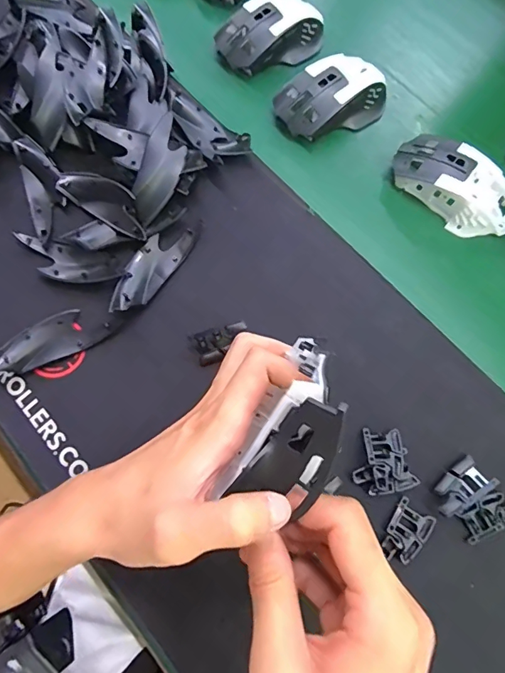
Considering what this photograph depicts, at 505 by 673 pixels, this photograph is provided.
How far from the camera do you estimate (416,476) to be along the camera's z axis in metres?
0.321

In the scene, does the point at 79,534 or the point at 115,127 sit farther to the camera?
the point at 115,127

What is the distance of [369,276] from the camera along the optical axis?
354mm

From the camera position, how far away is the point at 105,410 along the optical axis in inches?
13.52

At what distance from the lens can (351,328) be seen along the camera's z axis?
34.6 cm

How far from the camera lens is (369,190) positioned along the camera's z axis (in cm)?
39.3

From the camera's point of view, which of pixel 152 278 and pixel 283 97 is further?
pixel 283 97

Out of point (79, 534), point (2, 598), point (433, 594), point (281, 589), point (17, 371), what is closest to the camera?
point (281, 589)

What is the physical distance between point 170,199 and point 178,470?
23.2cm

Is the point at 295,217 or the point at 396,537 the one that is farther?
the point at 295,217

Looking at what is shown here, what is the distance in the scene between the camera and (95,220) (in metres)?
0.370

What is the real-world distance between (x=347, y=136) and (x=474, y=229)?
0.476ft

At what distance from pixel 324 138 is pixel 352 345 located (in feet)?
0.679

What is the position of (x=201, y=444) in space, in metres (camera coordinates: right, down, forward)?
(-0.026, 0.055, 0.229)

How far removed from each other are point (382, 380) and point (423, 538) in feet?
0.363

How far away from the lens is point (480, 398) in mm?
330

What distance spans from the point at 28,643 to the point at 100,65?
1.383 ft

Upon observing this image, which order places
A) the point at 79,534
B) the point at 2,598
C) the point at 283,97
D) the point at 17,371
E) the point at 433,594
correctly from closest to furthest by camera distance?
the point at 79,534, the point at 2,598, the point at 433,594, the point at 17,371, the point at 283,97

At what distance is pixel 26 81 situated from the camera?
375 millimetres

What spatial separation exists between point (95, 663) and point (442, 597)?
27.6 cm

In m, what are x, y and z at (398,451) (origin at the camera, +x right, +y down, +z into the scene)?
(0.105, 0.082, 0.320)

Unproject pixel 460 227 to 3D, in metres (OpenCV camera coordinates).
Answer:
(0.181, -0.096, 0.373)

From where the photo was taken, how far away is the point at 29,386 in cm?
34.6
